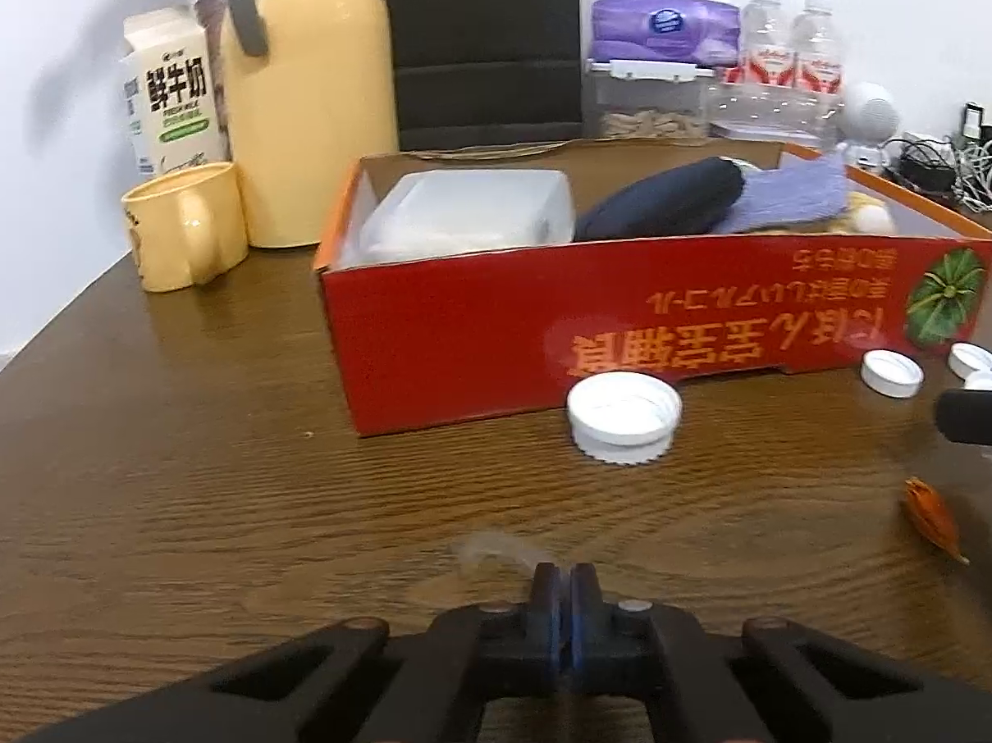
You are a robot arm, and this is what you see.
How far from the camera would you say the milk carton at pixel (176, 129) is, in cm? Around 41.8cm.
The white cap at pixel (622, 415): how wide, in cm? Looks like 4.0cm.
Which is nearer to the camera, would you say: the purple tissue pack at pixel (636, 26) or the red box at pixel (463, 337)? It looks like the red box is nearer.
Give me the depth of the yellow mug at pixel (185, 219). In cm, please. That's 32.9cm.
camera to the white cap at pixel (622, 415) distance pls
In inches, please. It's 8.6in away.
